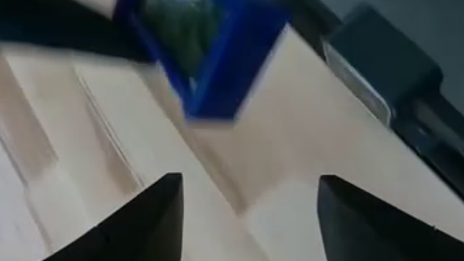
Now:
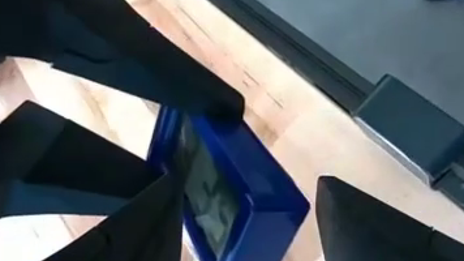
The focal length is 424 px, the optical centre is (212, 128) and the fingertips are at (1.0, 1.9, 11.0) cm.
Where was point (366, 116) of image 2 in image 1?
[338, 44]
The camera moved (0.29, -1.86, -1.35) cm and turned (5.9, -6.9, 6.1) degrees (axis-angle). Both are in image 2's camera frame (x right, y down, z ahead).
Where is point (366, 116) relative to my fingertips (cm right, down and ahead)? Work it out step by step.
Match in image 1: (338, 44)
Lens distortion: small
Without the rotation = (338, 44) rotated by (-5.9, 6.9, -6.1) degrees = (385, 70)
Shift in y = 70 - 116 = -46 px
Pixels from centre = 70 - 128 = -58 px
Depth = (focal length * move down - pixels from centre * move ahead) / shift = (424 * (-1.86) - (-58) * (-1.35)) / (-46) = (-788.64 - 78.3) / (-46) = -866.94 / (-46) = 18.8 cm
Right of the camera = (x - centre x) * depth / focal length = (366 - 212) * 18.8 / 424 = 6.8 cm
Down from the camera = (y - centre y) * depth / focal length = (116 - 128) * 18.8 / 424 = -0.5 cm
Offset = (right, down, depth) - fingertips = (6.8, -0.5, 18.8) - (1.0, 1.9, 11.0) = (5.8, -2.4, 7.8) cm
Would closing now pinch that exact spot? no
